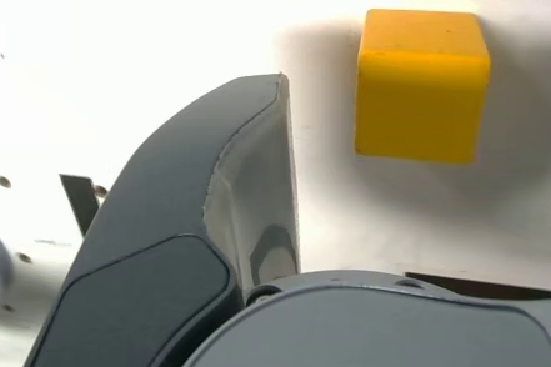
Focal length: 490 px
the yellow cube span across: 40 mm
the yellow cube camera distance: 153 mm
